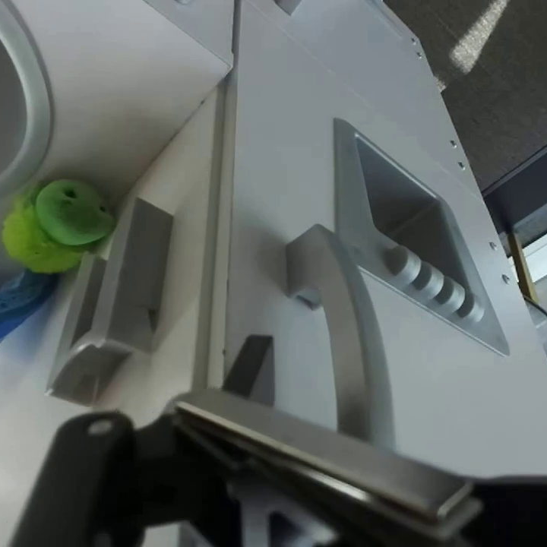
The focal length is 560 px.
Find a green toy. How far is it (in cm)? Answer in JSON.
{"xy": [61, 225], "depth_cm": 29.1}
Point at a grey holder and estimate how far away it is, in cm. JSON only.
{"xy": [117, 296], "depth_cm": 19.9}
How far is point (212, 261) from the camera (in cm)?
19.5
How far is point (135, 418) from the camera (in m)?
0.18
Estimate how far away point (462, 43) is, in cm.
147.0
